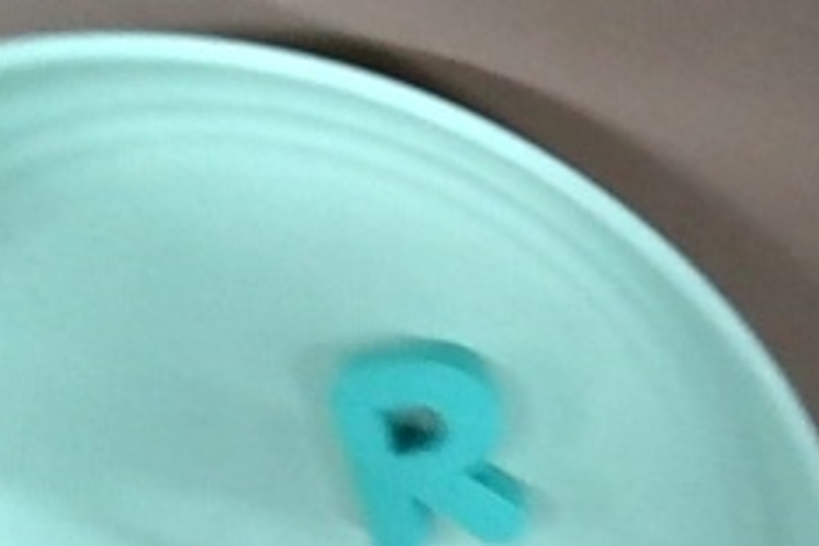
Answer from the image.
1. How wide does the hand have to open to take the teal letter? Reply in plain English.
About 0.9 in.
